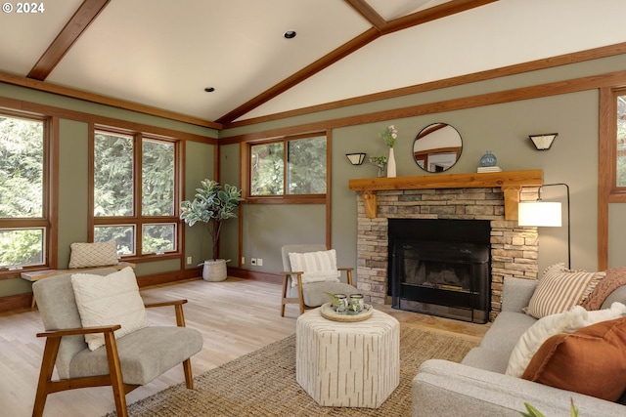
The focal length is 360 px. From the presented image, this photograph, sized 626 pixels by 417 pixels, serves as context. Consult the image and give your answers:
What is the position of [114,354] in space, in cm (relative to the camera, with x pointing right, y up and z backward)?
(-104, -77, -190)

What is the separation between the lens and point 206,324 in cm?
381

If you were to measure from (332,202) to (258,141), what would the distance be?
1870 millimetres

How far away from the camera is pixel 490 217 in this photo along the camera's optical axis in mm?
3980

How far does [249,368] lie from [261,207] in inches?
144

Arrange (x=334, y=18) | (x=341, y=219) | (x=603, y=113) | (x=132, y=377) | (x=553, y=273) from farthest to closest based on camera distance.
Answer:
(x=341, y=219) → (x=334, y=18) → (x=603, y=113) → (x=553, y=273) → (x=132, y=377)

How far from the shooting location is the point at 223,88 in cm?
550

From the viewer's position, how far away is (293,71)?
5363mm

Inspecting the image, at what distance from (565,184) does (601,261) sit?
0.81 metres

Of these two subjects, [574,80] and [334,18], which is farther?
[334,18]

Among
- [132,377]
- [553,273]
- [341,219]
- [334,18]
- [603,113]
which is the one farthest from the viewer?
[341,219]

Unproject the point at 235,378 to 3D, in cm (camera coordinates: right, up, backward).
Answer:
(-56, -122, -259)

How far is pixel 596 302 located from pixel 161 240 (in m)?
5.69

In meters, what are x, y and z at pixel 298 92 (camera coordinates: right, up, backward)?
(-0.22, 1.82, -5.62)

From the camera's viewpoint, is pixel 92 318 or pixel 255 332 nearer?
pixel 92 318

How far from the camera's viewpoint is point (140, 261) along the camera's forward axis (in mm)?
5578

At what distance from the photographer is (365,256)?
4812 millimetres

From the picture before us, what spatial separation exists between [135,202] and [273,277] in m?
2.46

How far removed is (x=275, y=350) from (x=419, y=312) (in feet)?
6.67

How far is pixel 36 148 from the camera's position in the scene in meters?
4.62

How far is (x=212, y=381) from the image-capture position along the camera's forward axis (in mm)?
2541

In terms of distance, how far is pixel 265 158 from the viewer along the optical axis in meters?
6.25

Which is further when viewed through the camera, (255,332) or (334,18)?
(334,18)
